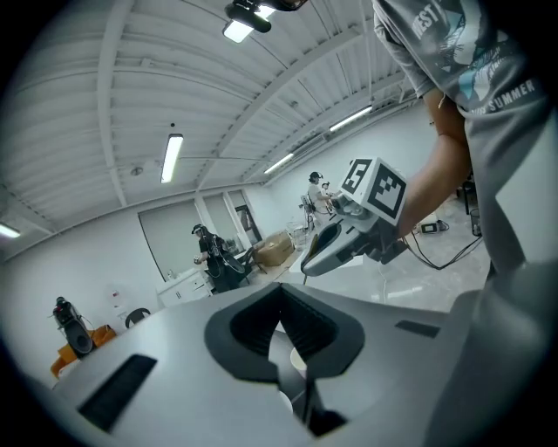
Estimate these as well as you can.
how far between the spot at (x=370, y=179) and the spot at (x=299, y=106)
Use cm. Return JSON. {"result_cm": 277.7}
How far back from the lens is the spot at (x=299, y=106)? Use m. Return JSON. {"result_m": 1.942}
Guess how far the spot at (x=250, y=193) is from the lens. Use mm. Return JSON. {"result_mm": 4369}
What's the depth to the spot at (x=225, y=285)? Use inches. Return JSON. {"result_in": 81.9}
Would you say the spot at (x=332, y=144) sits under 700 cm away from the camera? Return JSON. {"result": true}
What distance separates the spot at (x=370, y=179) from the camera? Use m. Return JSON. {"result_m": 0.130}
